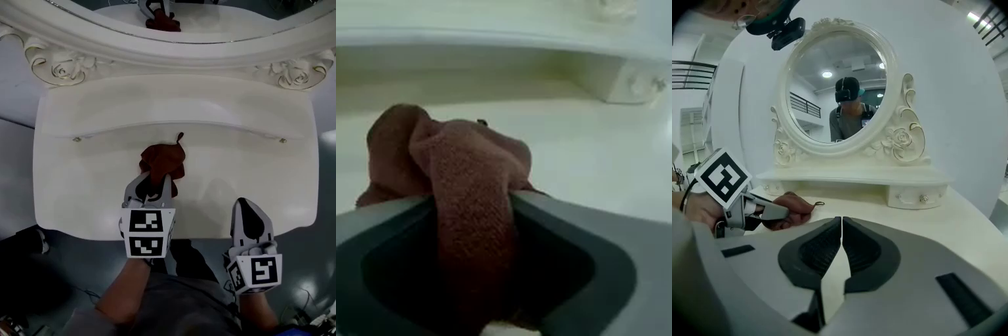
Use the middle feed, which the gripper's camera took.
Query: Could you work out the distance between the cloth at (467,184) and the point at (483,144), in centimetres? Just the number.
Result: 2.2
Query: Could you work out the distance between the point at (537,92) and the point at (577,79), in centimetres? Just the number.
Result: 9.2
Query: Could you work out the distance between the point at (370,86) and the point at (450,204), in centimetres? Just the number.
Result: 18.9
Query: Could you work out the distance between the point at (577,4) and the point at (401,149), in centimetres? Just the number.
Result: 33.6
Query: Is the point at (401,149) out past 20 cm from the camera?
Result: no
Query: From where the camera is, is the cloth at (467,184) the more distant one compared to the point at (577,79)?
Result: no
